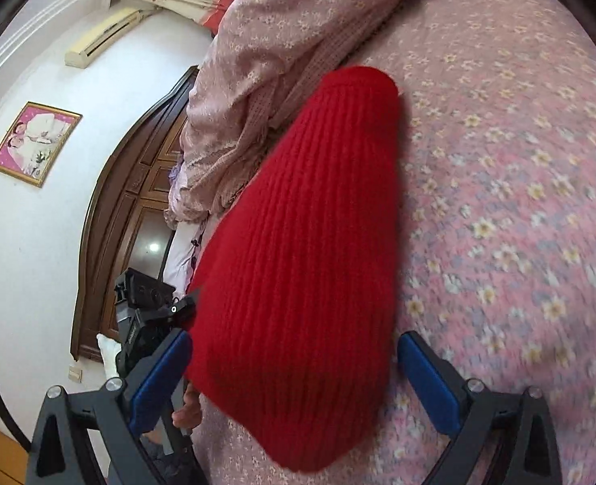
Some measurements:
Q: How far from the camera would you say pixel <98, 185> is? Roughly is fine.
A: 41 inches
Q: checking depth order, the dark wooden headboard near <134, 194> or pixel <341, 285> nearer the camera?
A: pixel <341, 285>
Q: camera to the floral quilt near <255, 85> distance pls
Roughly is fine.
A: 11 inches
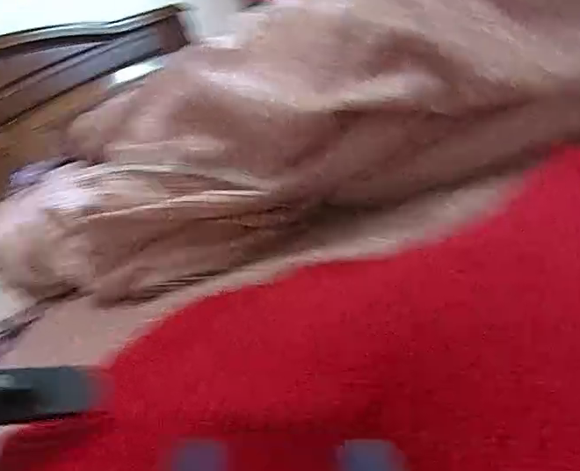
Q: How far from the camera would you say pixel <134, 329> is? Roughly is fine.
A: 19 inches
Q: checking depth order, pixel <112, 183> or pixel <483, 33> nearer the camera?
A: pixel <483, 33>
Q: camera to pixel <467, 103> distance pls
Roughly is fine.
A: 14 inches
